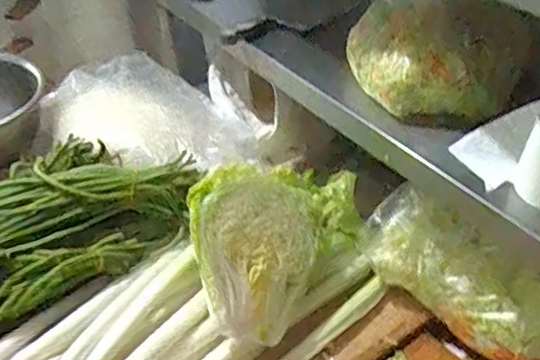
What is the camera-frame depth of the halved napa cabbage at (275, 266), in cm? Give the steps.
Edges: (274, 166), (274, 346)
True size across the view ≈ 23.4 cm
Apparent size = 346 - 166 = 180 px
Focal length ≈ 580 px
Distance = focal length × true size / apparent size = 580 × 23.4 / 180 = 75.4 cm
